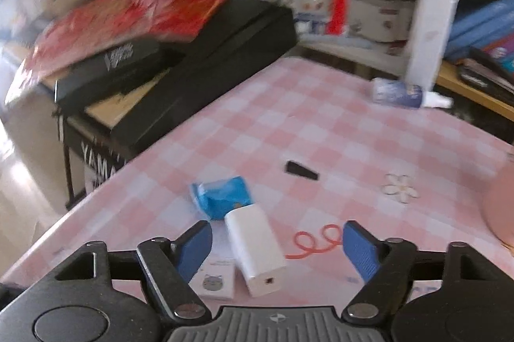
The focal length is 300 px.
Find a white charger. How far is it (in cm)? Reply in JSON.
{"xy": [254, 243], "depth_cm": 17.6}
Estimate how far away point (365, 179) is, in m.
0.27
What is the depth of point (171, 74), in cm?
34.9
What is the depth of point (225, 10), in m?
0.44
